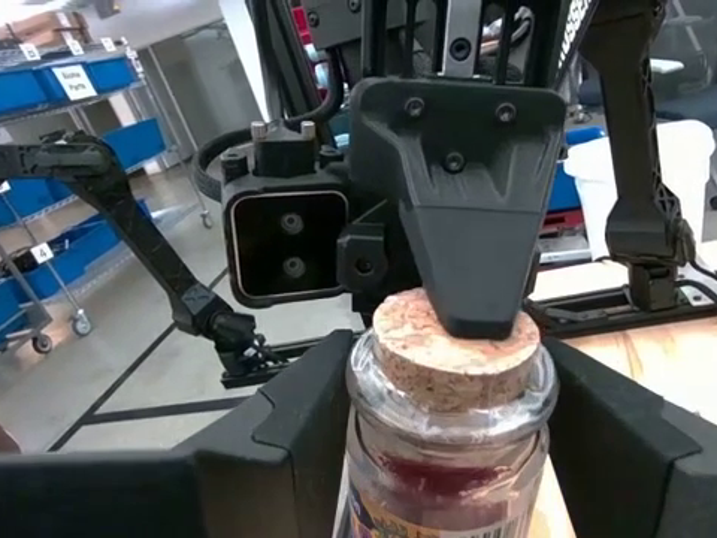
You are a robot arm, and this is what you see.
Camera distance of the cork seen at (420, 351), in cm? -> 8.1
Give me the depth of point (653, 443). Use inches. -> 2.3
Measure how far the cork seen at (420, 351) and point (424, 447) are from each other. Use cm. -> 1.5
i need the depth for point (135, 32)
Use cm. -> 467.9
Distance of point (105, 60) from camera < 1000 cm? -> Yes.
